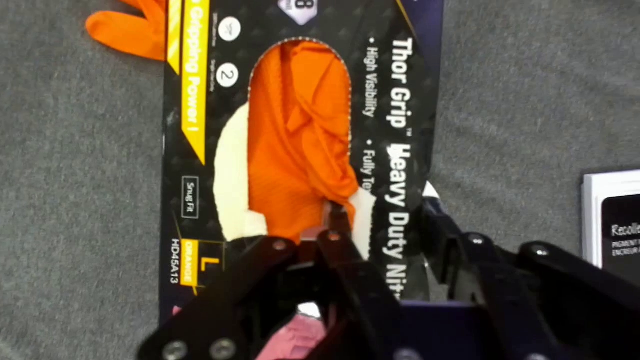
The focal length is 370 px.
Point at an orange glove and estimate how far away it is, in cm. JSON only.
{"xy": [301, 171], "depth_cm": 15.6}
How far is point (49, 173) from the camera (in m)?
0.297
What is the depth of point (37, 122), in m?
0.292
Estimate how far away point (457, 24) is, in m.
0.300
